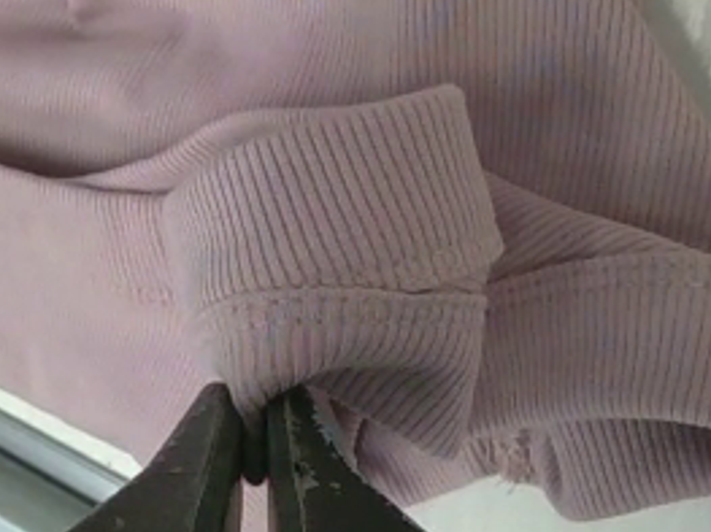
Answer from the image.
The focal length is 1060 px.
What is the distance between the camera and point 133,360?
22.1cm.
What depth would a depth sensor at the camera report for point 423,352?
14.4cm.
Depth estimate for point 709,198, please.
16.4cm.
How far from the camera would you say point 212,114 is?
19.5cm.
